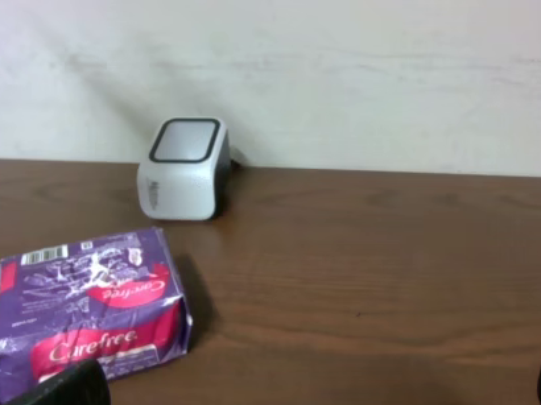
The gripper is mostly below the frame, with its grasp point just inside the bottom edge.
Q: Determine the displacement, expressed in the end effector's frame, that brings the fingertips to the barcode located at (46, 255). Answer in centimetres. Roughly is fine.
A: left 21, down 8 and forward 22
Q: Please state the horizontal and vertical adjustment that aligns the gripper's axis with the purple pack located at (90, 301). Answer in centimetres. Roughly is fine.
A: left 15 and down 9
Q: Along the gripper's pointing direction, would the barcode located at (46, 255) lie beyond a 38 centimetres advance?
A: No
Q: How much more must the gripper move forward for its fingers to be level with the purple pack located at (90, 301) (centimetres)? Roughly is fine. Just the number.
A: 17
